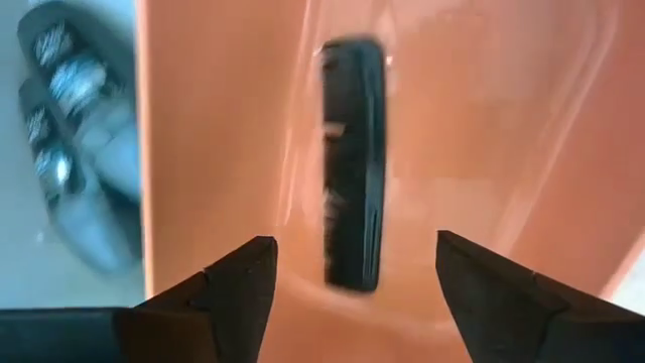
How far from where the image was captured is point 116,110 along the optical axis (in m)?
0.135

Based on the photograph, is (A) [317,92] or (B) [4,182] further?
(B) [4,182]

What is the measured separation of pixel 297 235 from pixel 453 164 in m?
0.085

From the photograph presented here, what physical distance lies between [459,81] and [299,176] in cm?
8.3

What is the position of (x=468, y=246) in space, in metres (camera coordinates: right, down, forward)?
(0.040, 0.017, 0.091)

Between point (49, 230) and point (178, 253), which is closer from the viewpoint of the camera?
point (178, 253)

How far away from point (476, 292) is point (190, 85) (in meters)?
0.095

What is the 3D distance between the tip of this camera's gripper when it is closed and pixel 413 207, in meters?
0.057

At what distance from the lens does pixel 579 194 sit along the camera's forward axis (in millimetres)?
122

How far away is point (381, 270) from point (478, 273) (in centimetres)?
9.5

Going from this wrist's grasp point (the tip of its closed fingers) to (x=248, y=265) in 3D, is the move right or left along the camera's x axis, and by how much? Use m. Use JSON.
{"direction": "left", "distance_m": 0.029}

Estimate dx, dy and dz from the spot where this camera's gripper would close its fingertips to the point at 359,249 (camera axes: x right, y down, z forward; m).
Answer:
(0.008, 0.014, 0.060)

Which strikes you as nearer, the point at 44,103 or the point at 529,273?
the point at 529,273

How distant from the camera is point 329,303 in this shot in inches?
6.97

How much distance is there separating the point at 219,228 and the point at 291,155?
0.166 feet

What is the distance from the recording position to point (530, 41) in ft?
0.397

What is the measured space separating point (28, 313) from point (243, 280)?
0.042 metres

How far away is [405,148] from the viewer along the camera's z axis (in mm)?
147

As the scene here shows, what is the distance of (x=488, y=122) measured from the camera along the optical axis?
0.135 meters

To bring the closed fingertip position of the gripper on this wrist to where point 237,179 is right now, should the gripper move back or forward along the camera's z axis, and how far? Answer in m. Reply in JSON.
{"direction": "forward", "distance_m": 0.023}

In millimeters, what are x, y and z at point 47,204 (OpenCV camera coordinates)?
(-142, 10, 165)

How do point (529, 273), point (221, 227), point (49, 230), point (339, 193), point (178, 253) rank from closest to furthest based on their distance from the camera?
1. point (529, 273)
2. point (178, 253)
3. point (221, 227)
4. point (339, 193)
5. point (49, 230)

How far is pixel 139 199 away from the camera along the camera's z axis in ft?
0.488

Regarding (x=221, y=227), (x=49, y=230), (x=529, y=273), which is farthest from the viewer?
(x=49, y=230)

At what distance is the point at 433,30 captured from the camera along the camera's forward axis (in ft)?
0.418

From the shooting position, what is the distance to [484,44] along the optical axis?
125 millimetres

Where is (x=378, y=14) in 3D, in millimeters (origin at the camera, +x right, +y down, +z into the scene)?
(21, -68, 130)
